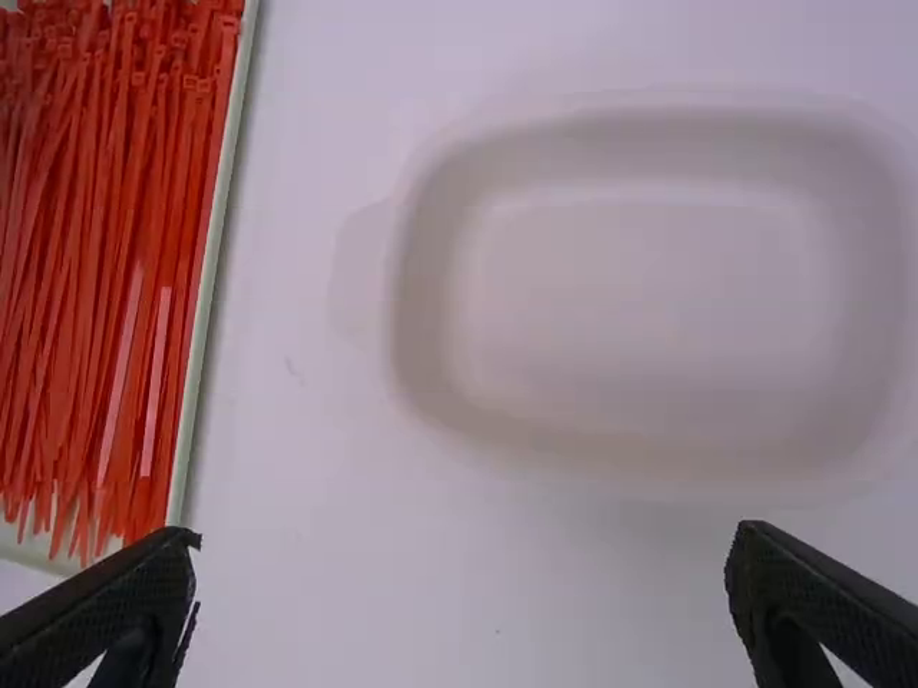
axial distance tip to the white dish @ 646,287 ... 6.0 inches
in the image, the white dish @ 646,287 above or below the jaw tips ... above
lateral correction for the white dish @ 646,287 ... right 3.0 inches
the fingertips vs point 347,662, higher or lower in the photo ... higher
